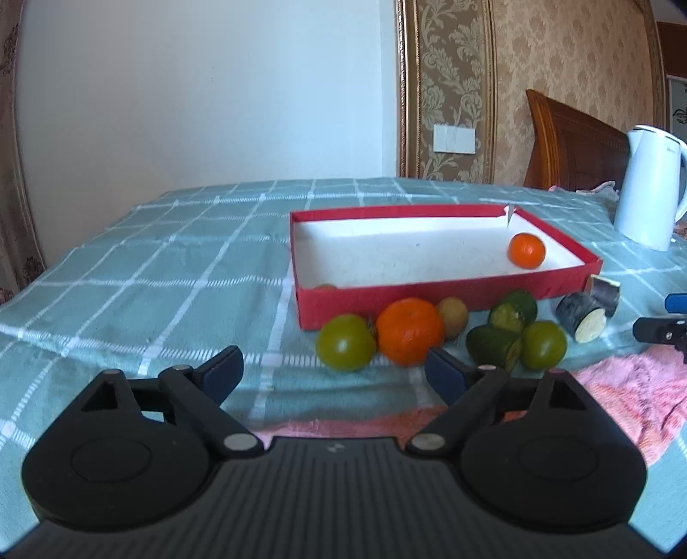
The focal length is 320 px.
How far is pixel [394, 326] from me, looking through this camera (inches)?
Answer:
I'd estimate 7.2in.
Figure out the depth difference between pixel [262, 216] and the closer pixel [231, 411]
Report lengths in inches.
Answer:
About 12.3in further away.
Does pixel [415, 209] appear deeper in the image than pixel [207, 170]? Yes or no?
Answer:
no
Pixel [415, 209] to pixel [110, 247], how far (inches)?
Answer:
approx 16.8in
What's the depth of pixel [110, 247] in this frame (inches)?
Answer:
The depth is 14.8in.
From the camera, how far is pixel [328, 418] (inches)?
Answer:
About 6.2in.
